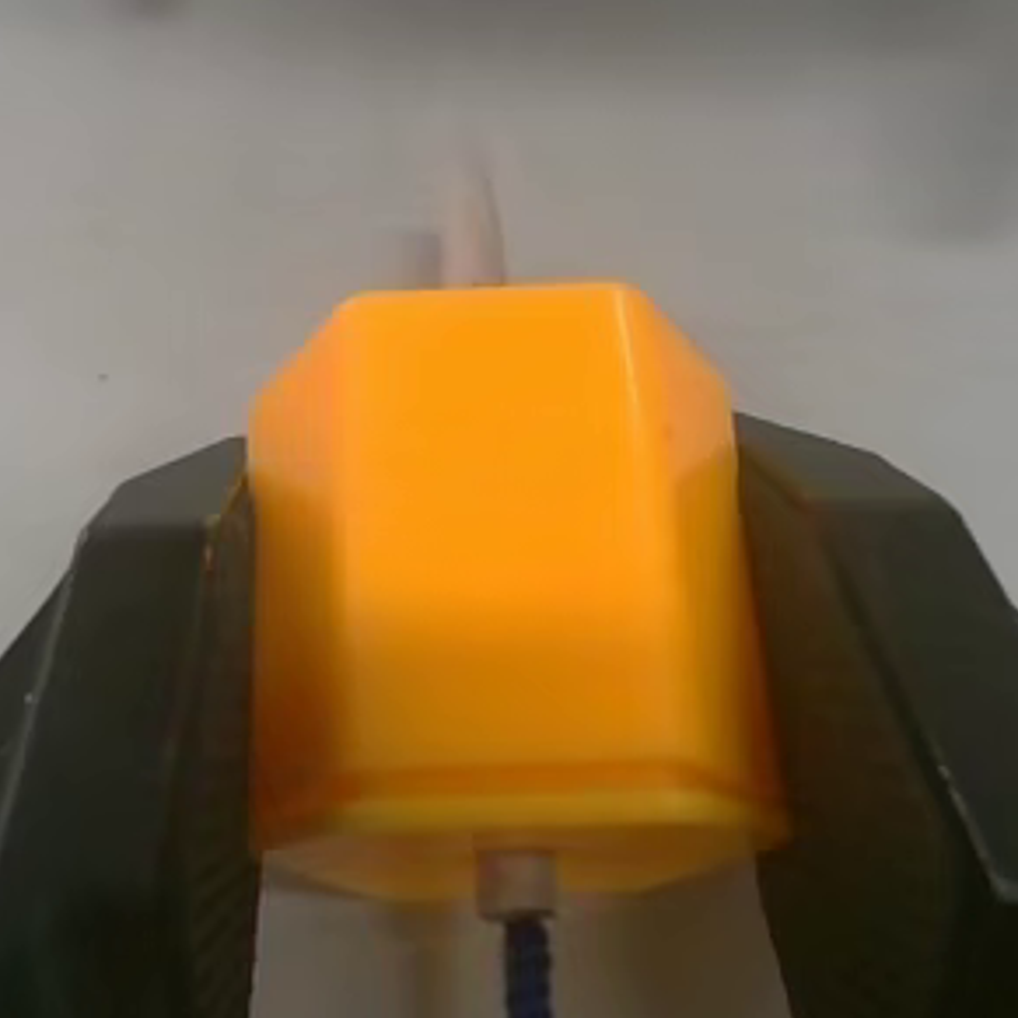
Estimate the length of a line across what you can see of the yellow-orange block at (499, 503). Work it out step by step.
Physical size ≈ 3.3 cm
Opposite edges: (488, 287), (519, 846)
Apparent size = √((519 - 488)² + (846 - 287)²) = 560 px
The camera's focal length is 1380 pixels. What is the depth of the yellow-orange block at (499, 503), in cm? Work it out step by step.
Distance from the camera = focal length × physical size / apparent size = 1380 × 3.3 / 560 = 8.1 cm
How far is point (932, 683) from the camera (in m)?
0.064
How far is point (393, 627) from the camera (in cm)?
7.5
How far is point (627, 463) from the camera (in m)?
0.080
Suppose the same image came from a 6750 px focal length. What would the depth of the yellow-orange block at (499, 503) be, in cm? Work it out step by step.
Distance from the camera = focal length × physical size / apparent size = 6750 × 3.3 / 560 = 39.8 cm
